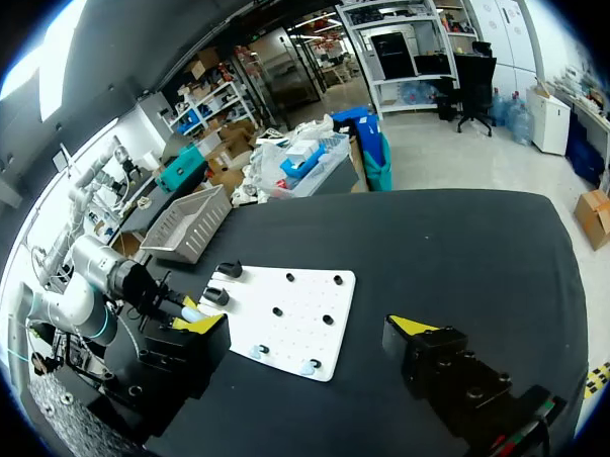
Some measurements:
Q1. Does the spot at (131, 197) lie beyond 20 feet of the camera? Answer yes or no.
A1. no

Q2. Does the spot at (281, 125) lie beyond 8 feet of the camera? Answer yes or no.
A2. yes

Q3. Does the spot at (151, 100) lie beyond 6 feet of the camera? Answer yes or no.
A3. yes

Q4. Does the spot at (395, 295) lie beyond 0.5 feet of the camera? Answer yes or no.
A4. yes

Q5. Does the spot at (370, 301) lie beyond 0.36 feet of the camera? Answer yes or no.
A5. yes

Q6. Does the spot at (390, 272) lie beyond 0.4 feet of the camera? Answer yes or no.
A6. yes

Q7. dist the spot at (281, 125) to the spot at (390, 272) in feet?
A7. 13.2 feet

